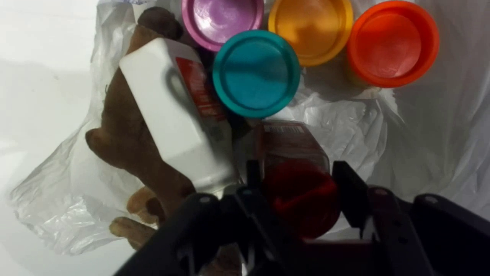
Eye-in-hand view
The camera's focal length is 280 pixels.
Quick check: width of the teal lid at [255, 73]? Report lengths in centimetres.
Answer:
My estimate is 4.9 centimetres.
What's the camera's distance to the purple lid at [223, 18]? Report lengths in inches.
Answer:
I'd estimate 6.9 inches.
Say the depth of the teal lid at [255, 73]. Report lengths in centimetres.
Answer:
It's 16.0 centimetres away.
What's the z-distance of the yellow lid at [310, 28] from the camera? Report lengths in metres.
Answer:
Its depth is about 0.173 metres.
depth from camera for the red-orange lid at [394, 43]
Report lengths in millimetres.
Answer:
Depth: 172 millimetres.
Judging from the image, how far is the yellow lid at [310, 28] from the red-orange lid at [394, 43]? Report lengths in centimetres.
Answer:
approx 5.2 centimetres
